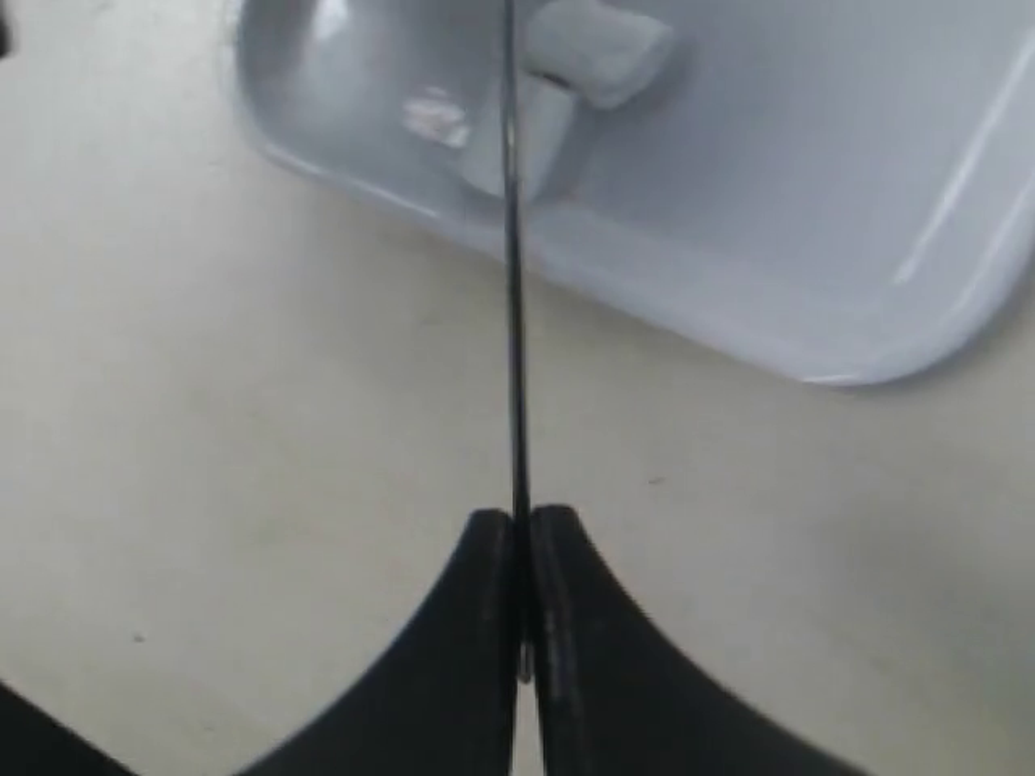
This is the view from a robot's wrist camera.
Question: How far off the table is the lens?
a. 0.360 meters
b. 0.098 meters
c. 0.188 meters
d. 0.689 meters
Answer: c. 0.188 meters

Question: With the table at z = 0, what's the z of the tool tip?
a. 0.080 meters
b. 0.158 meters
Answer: a. 0.080 meters

